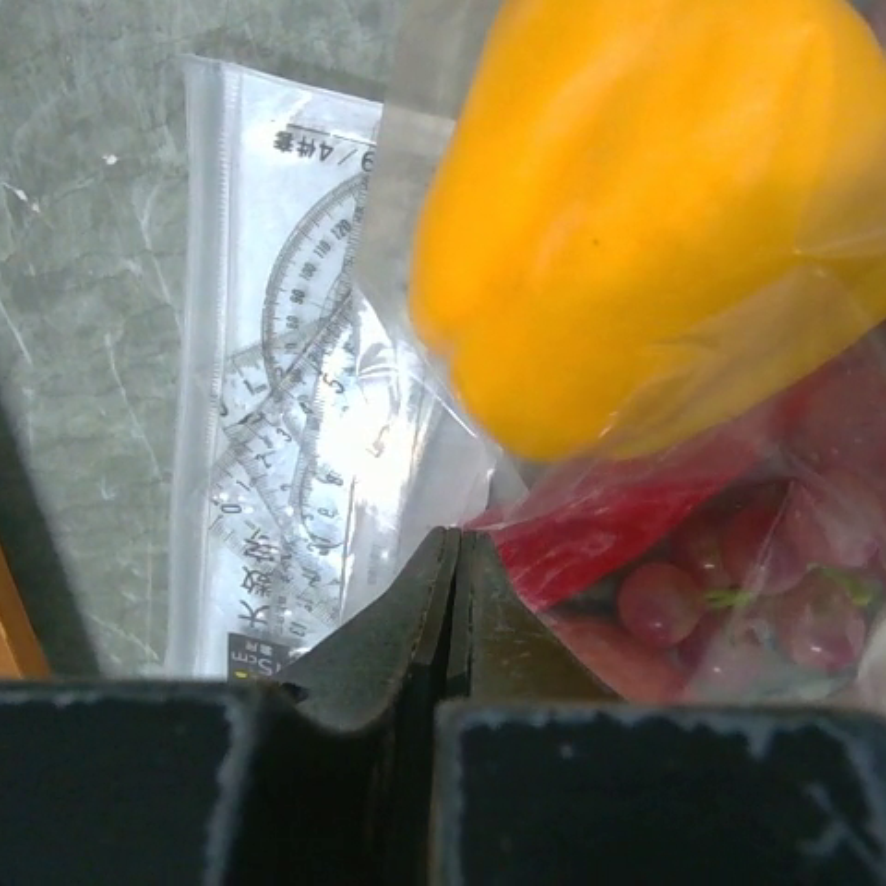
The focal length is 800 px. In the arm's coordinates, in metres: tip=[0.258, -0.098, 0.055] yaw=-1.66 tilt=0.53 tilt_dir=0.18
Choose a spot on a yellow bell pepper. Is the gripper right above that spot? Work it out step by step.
Yellow bell pepper: at (707, 161)
Spot straight below the gripper: (502, 447)
Offset right in the picture ≈ 0.035 m
Offset up in the picture ≈ 0.068 m
Picture right, in the arm's axes = (cos(yaw), sin(yaw)) = (cos(-1.66), sin(-1.66)) = (-0.089, -0.996)
Picture up, in the arm's axes = (-sin(yaw), cos(yaw)) = (0.996, -0.089)
Move = offset right * picture right + offset up * picture up = 0.035 * (-0.089, -0.996) + 0.068 * (0.996, -0.089) = (0.065, -0.041) m
Target = tip + move = (0.258, -0.098) + (0.065, -0.041) = (0.323, -0.139) m
Length of the move = sqrt(0.065^2 + (-0.041)^2) = 0.077 m
Lined up (within 0.02 m)? 0.077 >= 0.02, so no
